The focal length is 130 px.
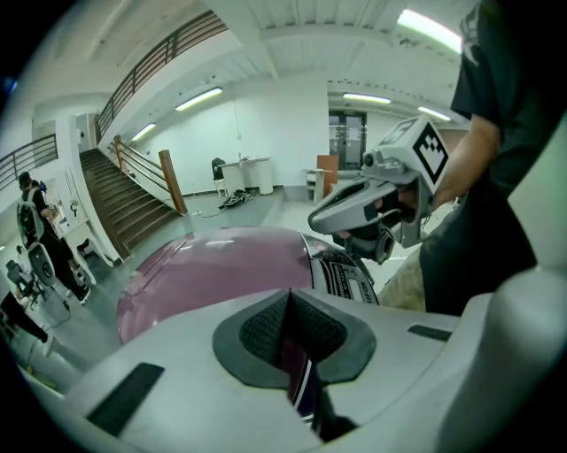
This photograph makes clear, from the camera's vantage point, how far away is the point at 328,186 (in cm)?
277.4

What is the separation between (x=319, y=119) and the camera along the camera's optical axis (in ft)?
7.467

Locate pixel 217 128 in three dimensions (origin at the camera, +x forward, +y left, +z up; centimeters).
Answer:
(251.9, 163.9, 224.8)

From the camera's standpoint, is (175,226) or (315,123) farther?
(315,123)

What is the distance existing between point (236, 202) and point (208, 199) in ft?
3.777

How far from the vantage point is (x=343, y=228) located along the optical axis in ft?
0.484

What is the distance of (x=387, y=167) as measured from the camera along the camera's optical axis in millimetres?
131

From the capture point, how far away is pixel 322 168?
2701 mm

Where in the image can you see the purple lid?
[213, 271]

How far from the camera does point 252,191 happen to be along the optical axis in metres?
2.886

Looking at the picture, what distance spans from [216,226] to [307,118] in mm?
2691

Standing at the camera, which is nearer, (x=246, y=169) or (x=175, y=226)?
(x=175, y=226)

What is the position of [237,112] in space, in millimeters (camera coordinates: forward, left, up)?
(2321, 1087, 2456)

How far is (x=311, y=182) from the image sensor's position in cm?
263.1

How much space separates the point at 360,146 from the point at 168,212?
6.248m

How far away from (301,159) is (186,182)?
3.349 metres

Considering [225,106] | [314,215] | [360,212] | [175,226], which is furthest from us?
[225,106]

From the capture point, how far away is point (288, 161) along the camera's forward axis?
279.8cm
